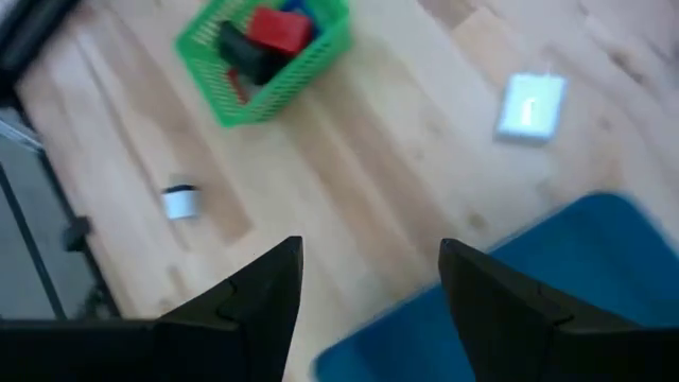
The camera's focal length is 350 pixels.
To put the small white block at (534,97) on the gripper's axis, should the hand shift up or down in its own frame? up
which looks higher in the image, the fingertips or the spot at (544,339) The fingertips
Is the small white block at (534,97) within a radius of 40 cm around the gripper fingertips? Yes
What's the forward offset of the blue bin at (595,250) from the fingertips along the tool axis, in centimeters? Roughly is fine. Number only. 13
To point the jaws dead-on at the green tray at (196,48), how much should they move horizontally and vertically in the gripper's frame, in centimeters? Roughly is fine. left by 15 / up by 7
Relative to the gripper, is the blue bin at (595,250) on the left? No
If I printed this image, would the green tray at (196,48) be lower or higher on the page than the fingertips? Higher
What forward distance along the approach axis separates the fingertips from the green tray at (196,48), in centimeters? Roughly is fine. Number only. 28
